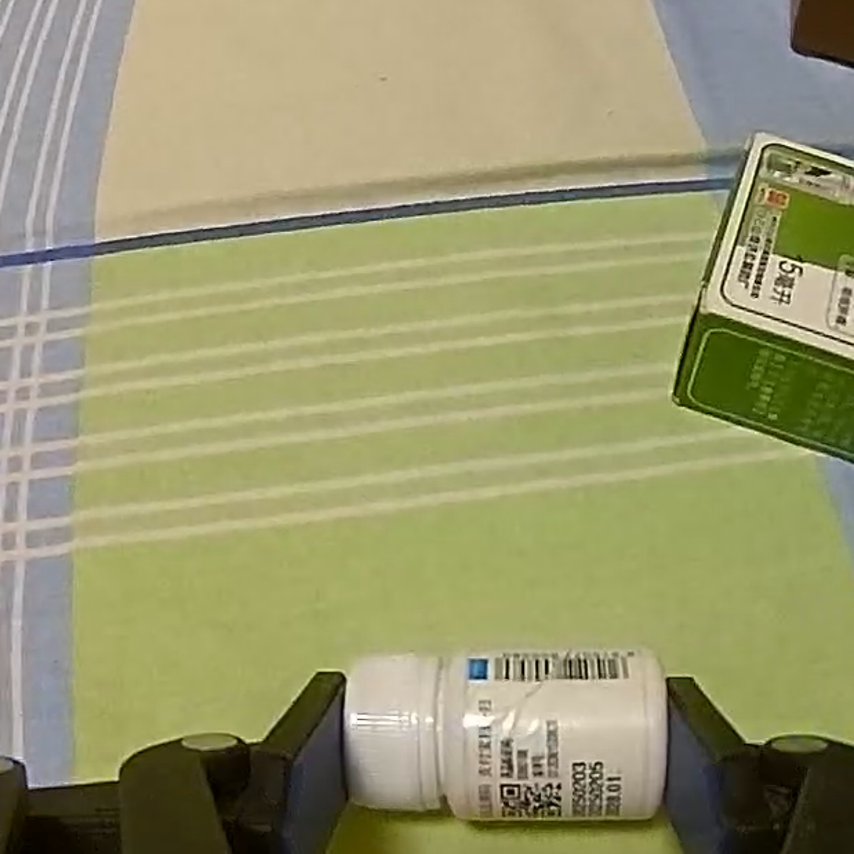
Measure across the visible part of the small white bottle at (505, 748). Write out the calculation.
True span ≈ 2.5 cm
Opposite edges: (505, 650), (505, 820)
Apparent span = 820 - 650 = 170 px
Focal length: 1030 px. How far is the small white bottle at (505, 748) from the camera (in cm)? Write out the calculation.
Distance = focal length * true span / apparent span = 1030 * 2.5 / 170 = 15.1 cm
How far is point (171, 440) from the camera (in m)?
0.197
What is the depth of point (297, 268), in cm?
21.8
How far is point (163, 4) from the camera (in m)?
0.261
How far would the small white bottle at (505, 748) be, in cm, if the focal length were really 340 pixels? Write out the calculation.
Distance = focal length * true span / apparent span = 340 * 2.5 / 170 = 5.0 cm
